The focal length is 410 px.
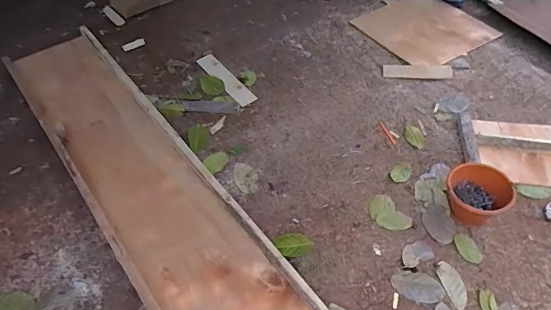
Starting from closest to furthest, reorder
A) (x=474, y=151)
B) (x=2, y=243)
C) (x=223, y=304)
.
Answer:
(x=223, y=304), (x=2, y=243), (x=474, y=151)

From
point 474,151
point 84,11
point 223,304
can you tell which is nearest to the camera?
point 223,304

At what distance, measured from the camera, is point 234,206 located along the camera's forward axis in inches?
65.38

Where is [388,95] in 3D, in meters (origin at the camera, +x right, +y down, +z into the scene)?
(0.586, -0.311, 2.133)

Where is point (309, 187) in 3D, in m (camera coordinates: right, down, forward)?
(0.148, 0.141, 1.798)

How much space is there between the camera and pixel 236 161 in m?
1.842

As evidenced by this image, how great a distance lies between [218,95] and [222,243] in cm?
83.1

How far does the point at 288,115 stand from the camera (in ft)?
6.646

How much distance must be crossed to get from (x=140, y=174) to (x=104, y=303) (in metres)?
0.539

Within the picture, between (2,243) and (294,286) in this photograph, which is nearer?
(294,286)

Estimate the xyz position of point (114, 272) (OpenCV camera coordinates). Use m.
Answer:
(-0.611, 0.448, 1.563)

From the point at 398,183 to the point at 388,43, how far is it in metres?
0.969

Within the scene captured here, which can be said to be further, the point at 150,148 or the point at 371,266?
the point at 150,148

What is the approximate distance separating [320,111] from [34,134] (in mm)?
1409

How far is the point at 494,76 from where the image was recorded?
87.50 inches

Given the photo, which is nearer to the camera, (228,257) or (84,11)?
(228,257)

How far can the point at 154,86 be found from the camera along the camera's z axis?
2183 mm

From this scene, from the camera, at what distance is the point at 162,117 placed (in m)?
1.997

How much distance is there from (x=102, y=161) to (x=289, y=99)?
936mm

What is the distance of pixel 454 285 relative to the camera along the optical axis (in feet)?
4.920

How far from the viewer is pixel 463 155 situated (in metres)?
1.865

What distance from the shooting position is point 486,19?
2511mm

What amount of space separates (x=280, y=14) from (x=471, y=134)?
130.6 centimetres
